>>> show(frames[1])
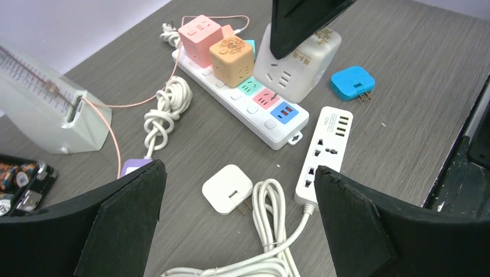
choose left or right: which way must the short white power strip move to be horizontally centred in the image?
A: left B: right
A
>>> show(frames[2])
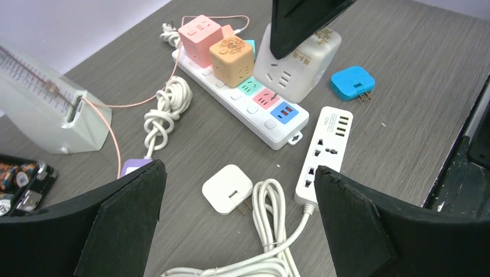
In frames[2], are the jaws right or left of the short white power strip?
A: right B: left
B
